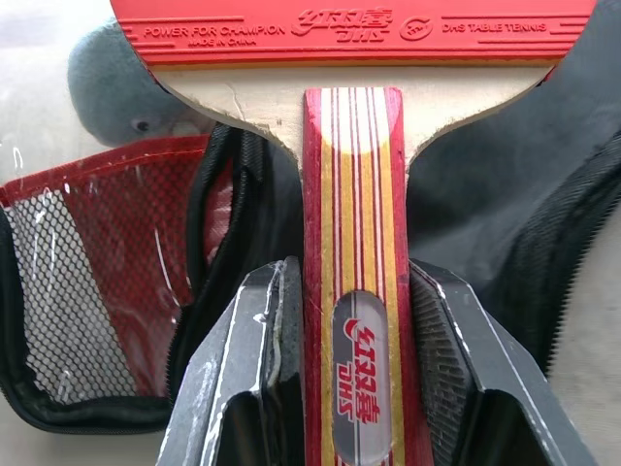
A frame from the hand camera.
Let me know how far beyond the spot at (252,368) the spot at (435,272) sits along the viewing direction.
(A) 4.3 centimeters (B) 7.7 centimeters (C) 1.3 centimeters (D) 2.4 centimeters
D
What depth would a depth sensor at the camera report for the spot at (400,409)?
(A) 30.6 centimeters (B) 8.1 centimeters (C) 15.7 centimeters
B
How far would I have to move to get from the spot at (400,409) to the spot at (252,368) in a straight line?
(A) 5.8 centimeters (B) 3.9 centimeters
B
